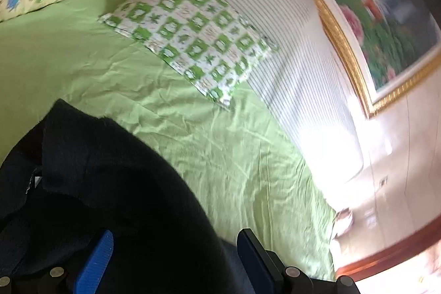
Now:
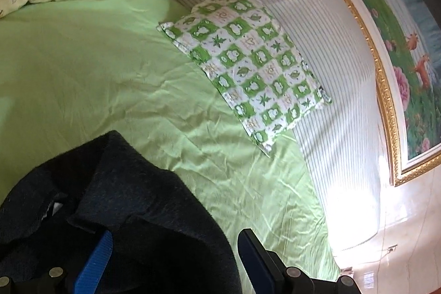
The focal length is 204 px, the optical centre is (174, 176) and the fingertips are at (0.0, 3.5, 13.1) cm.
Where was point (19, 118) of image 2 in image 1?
out of view
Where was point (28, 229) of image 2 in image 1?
[17, 203]
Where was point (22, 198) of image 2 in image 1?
[7, 178]
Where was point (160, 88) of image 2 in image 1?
[109, 70]
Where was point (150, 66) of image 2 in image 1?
[96, 54]
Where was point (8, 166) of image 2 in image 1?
out of view
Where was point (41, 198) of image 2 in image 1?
[22, 175]
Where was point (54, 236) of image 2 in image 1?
[38, 206]
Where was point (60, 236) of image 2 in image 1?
[44, 205]
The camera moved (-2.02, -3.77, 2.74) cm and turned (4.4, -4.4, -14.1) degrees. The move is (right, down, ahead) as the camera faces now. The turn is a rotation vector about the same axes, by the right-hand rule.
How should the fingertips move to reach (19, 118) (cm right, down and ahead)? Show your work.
Match in image 1: out of view, so can't triangulate
Depth by eye ≈ 13.9 cm
Right of the camera ≈ -14.0 cm
Down from the camera ≈ -5.2 cm
Offset = (right, down, depth) - fingertips = (-14.0, -5.2, 13.9) - (0.0, 3.5, 13.1) = (-14.0, -8.7, 0.8) cm
Between the fingers? no
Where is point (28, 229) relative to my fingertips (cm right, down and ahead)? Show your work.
Match in image 1: (17, 203)
Lens distortion: too large to triangulate
Depth by eye ≈ 12.0 cm
Right of the camera ≈ -10.9 cm
Down from the camera ≈ 3.9 cm
Offset = (right, down, depth) - fingertips = (-10.9, 3.9, 12.0) - (0.0, 3.5, 13.1) = (-10.9, 0.4, -1.1) cm
Between the fingers? no
